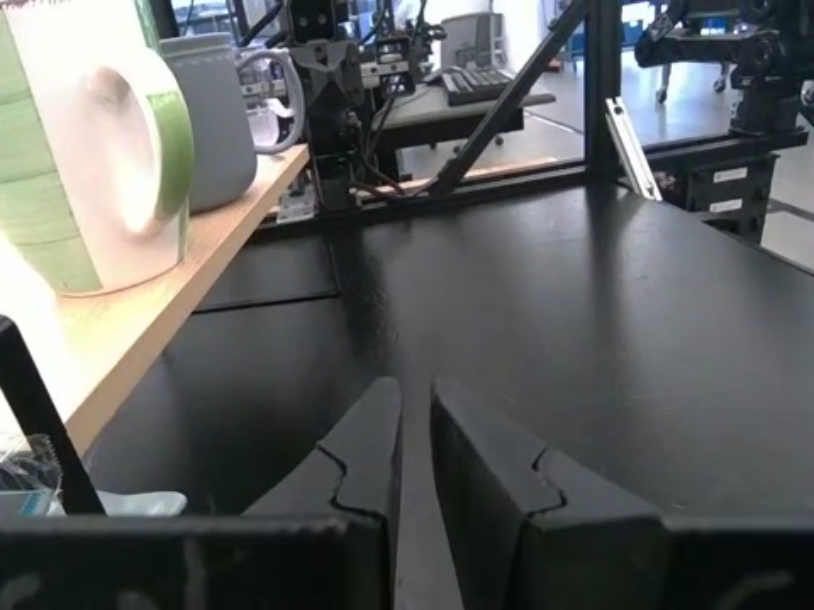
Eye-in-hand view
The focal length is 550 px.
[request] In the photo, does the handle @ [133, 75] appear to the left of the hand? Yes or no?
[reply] Yes.
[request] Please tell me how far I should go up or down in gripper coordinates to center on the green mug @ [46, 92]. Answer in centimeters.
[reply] Up: 6.2 cm.
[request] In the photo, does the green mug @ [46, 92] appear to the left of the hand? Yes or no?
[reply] Yes.
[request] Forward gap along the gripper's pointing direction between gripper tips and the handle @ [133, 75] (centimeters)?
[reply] Approx. 8.3 cm.
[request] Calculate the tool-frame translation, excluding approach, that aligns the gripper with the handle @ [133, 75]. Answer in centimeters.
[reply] Left: 8.1 cm / up: 6.6 cm.
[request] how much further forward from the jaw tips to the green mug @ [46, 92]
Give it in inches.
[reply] Approx. 3.3 in.
